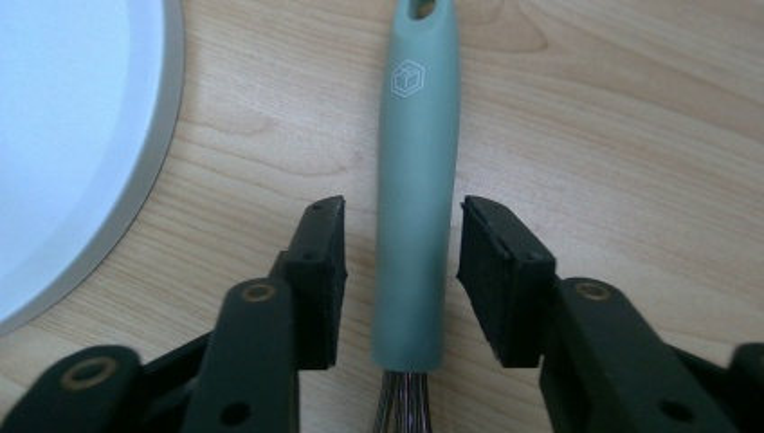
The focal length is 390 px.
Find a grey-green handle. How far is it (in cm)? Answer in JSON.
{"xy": [418, 181], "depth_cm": 9.4}
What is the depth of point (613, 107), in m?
0.138
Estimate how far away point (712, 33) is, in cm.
13.9
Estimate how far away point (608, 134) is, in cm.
13.7
